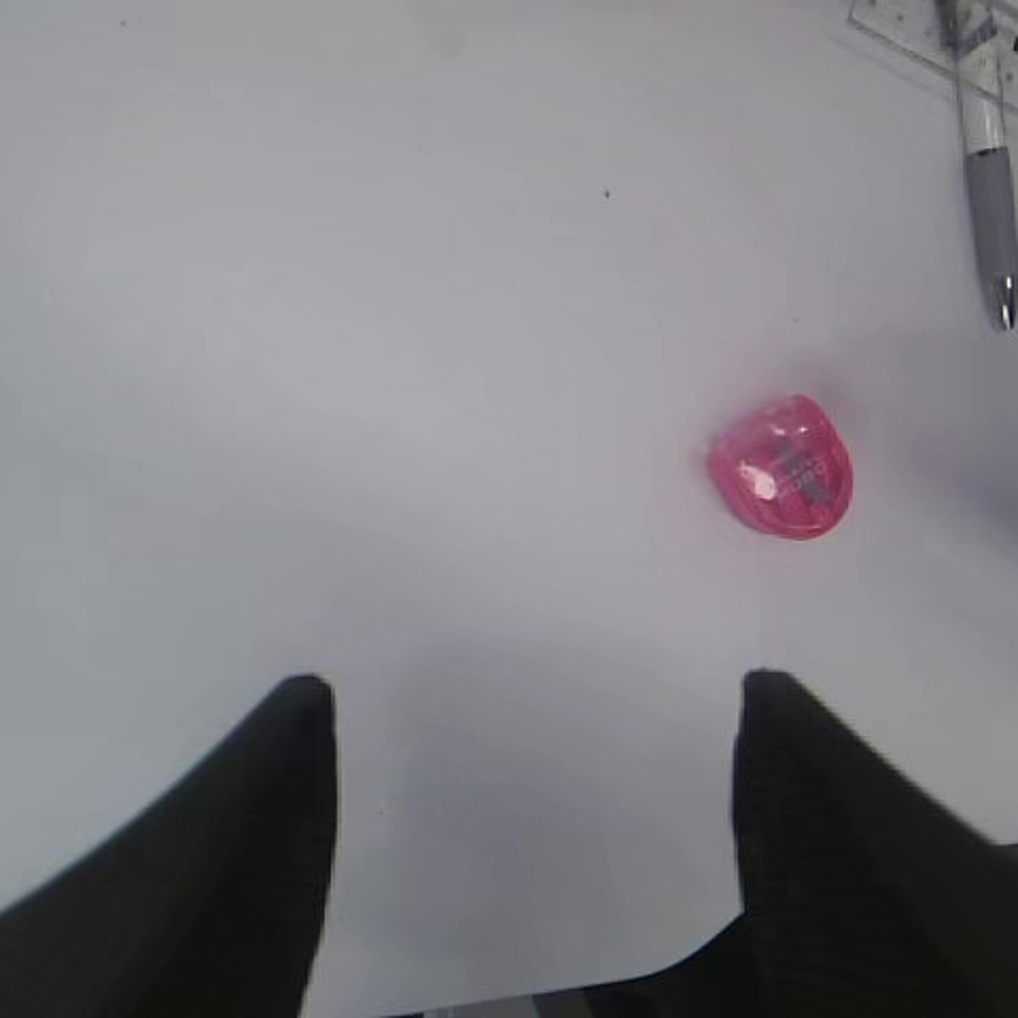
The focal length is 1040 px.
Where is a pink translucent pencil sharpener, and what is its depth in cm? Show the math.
Position in the image: (781, 476)
Endpoints: (750, 414), (822, 534)
Apparent size = sqrt((822 - 750)^2 + (534 - 414)^2) = 140 px
True size ≈ 4.2 cm
Depth = focal length * true size / apparent size = 1040 * 4.2 / 140 = 31.2 cm
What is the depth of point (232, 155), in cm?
29.7
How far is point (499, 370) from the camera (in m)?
0.312
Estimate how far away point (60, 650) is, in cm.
29.4
